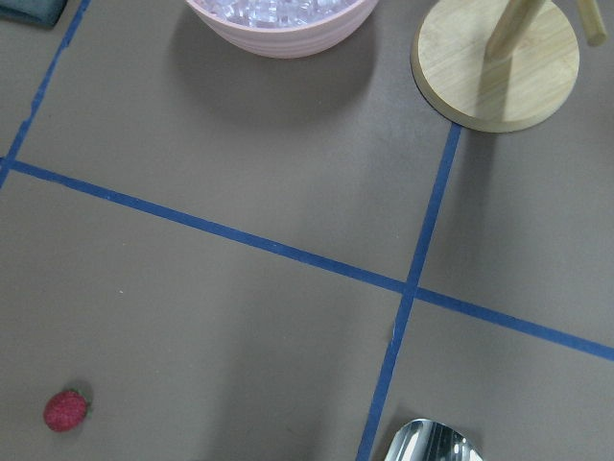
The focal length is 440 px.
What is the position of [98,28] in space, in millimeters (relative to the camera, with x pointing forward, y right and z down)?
(455, -216, -206)

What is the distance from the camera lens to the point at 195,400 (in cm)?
36.9

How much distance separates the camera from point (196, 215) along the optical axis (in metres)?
0.404

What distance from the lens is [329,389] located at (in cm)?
36.3

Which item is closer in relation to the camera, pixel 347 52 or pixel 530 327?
pixel 530 327

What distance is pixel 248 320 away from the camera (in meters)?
0.380

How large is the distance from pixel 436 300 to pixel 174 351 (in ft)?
0.745

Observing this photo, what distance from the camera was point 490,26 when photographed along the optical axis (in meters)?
0.407

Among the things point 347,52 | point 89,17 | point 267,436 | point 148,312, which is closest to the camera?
point 267,436

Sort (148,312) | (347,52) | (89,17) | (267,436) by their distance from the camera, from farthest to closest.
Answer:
(89,17) > (347,52) > (148,312) > (267,436)

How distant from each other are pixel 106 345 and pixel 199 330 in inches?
3.25

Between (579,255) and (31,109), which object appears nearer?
(579,255)

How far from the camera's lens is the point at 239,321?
1.248 ft

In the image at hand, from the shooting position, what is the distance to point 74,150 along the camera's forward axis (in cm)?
42.7

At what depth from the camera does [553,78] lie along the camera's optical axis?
394 millimetres

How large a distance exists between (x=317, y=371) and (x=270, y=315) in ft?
0.198

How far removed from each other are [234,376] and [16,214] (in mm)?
257

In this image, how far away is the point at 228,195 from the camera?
405mm

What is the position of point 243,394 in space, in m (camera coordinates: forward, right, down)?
(0.368, -0.054, 0.137)

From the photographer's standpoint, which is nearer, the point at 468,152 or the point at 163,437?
the point at 163,437

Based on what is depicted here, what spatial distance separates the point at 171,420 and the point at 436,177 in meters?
0.307

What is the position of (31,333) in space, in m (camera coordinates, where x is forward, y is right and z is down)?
(0.391, -0.245, 0.093)

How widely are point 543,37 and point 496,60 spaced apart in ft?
0.158
